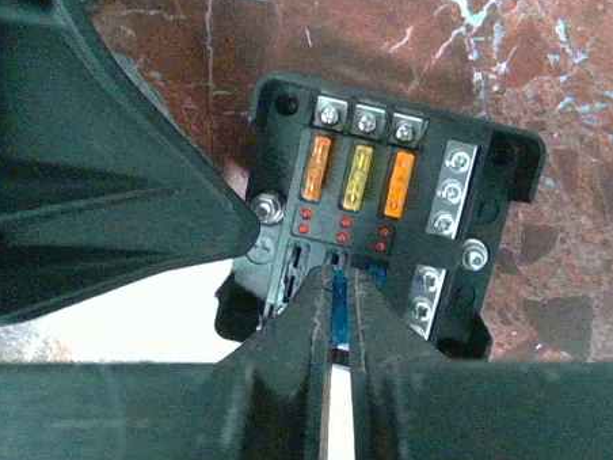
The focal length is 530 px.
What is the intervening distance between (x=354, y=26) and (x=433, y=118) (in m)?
0.05

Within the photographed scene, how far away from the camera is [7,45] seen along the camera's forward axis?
0.333 feet

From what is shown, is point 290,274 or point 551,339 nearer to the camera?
point 290,274

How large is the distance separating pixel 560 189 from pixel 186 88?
13.7 cm

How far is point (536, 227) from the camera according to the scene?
0.18 m

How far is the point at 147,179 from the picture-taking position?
0.13 m

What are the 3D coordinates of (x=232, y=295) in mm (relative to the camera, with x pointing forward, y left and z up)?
(179, 24, -21)

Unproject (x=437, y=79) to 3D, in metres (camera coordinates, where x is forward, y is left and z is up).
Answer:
(0.179, -0.045, 0.052)

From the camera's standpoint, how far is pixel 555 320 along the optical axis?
0.623 feet

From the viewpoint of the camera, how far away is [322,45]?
18.1cm

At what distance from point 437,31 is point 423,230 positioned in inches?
2.74

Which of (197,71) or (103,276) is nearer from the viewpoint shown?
(103,276)

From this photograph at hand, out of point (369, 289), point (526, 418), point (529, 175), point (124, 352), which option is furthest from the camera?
point (124, 352)

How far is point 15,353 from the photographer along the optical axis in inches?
8.38

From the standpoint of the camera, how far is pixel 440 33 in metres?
0.18

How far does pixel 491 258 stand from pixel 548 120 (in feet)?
0.18

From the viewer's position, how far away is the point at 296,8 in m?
0.18

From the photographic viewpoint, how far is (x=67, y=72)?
11.0cm

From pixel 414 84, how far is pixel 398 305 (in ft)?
0.25

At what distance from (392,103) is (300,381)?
0.10 metres

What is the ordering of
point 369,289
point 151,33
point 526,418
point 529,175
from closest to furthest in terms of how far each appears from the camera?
point 526,418 < point 369,289 < point 529,175 < point 151,33

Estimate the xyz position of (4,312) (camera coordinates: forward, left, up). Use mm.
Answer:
(116, 63, -17)
